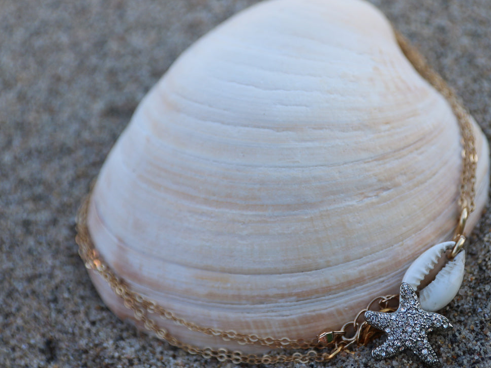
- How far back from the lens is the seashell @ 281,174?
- 12.5 centimeters, roughly.
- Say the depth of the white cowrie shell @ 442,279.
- Depth: 12.9 centimeters.
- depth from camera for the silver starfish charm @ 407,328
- I'd estimate 12.5 centimeters.
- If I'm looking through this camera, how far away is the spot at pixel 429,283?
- That's 13.1 centimeters.
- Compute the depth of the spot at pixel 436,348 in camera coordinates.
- The camera is 12.9 centimeters from the spot at pixel 436,348.
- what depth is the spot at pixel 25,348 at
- Estimated at 14.2 centimeters.
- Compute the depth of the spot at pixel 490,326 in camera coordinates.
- 12.9 centimeters, roughly.
